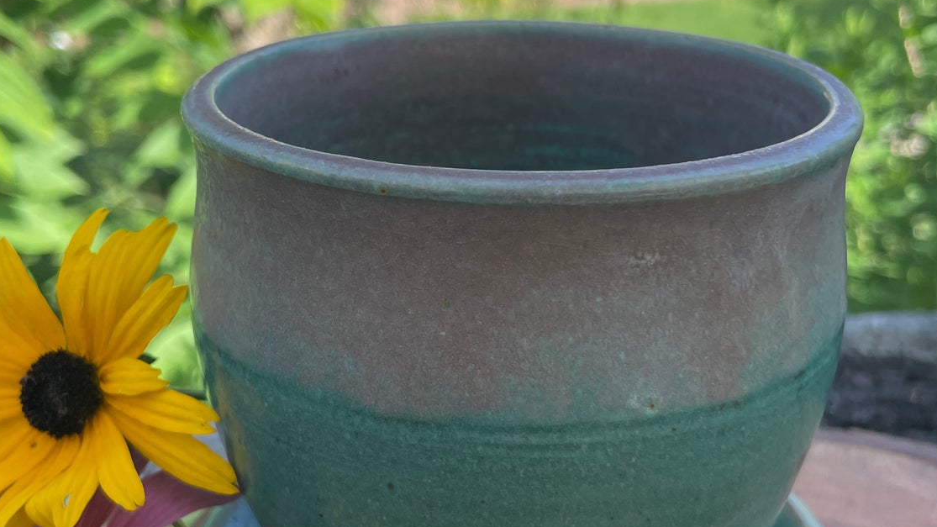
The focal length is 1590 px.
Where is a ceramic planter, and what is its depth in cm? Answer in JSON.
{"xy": [518, 329], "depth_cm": 28.7}
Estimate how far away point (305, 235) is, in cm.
29.6
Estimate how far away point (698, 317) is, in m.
0.29
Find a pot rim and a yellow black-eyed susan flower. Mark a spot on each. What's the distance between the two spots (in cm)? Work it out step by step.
Pot rim: at (535, 181), depth ≈ 27.6 cm
Yellow black-eyed susan flower: at (61, 383), depth ≈ 32.2 cm
Gap in the image plane ≈ 10.2 cm
Depth gap = 32.2 - 27.6 = 4.6 cm
Total distance = sqrt(gap in the image plane^2 + depth gap^2) = sqrt(10.2^2 + 4.6^2) = 11.2 cm
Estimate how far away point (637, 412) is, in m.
0.29
